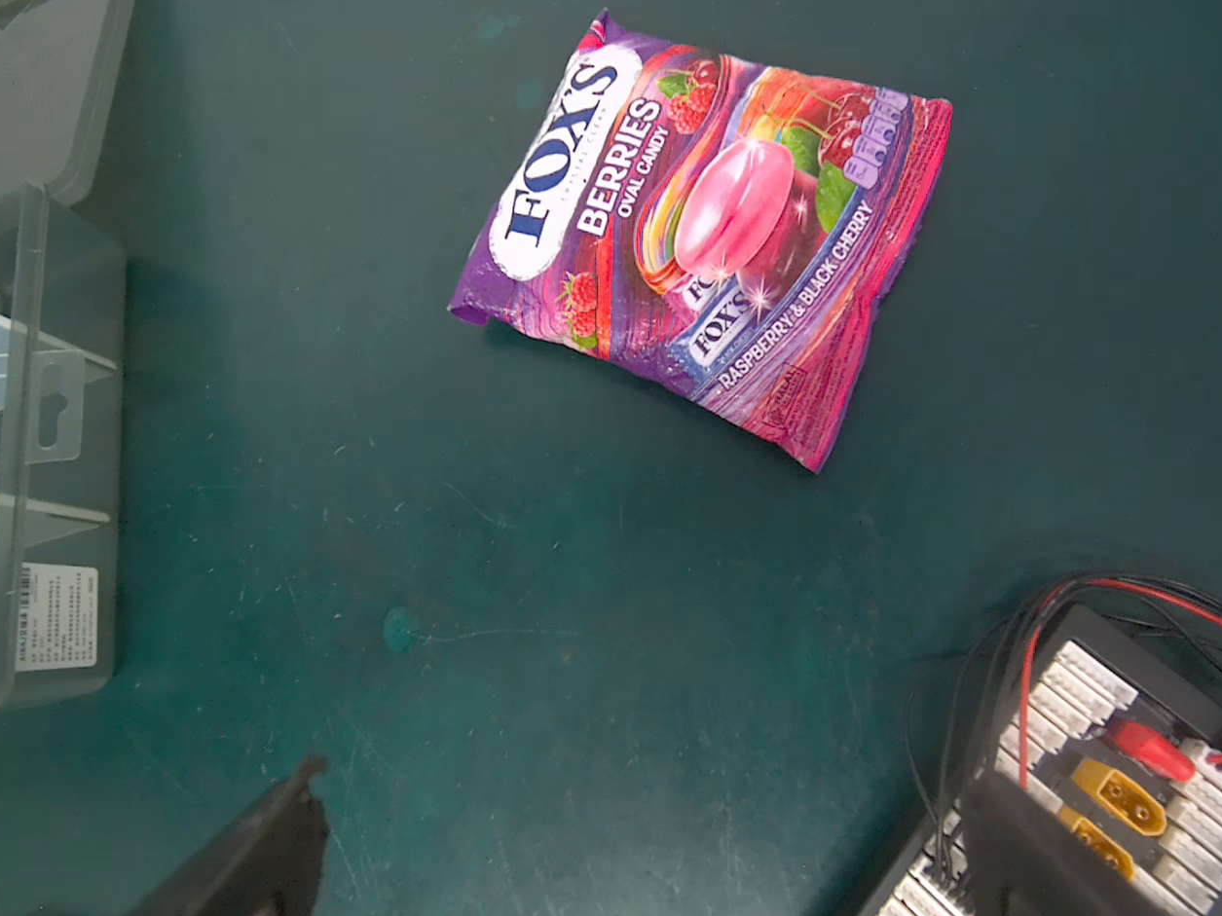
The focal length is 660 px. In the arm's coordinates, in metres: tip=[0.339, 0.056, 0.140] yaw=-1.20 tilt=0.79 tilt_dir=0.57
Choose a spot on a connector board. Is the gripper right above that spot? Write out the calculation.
Connector board: pixel (1185, 837)
Spot straight below the gripper: (714, 730)
Offset right in the image ≈ 0.121 m
Offset up in the image ≈ -0.021 m
Image right, in the arm's axes = (cos(yaw), sin(yaw)) = (cos(-1.20), sin(-1.20)) = (0.362, -0.932)
Image up, in the arm's axes = (-sin(yaw), cos(yaw)) = (0.932, 0.362)
Move = offset right × image right + offset up × image up = 0.121 × (0.362, -0.932) + (-0.021) × (0.932, 0.362) = (0.024, -0.120) m
Target = tip + move = (0.339, 0.056) + (0.024, -0.120) = (0.363, -0.064) m
Length of the move = √(0.024² + (-0.120)²) = 0.122 m
Lined up (within 0.02 m)? 0.122 ≥ 0.02, so no
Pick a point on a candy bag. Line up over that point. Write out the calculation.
Candy bag: pixel (698, 233)
Spot straight below the gripper: (714, 730)
Offset right in the image ≈ 0.004 m
Offset up in the image ≈ 0.152 m
Image right, in the arm's axes = (cos(yaw), sin(yaw)) = (cos(-1.20), sin(-1.20)) = (0.362, -0.932)
Image up, in the arm's axes = (-sin(yaw), cos(yaw)) = (0.932, 0.362)
Move = offset right × image right + offset up × image up = 0.004 × (0.362, -0.932) + 0.152 × (0.932, 0.362) = (0.143, 0.051) m
Target = tip + move = (0.339, 0.056) + (0.143, 0.051) = (0.482, 0.107) m
Length of the move = √(0.143² + 0.051²) = 0.152 m
Lined up to begin with (within 0.02 m)? 0.152 ≥ 0.02, so no
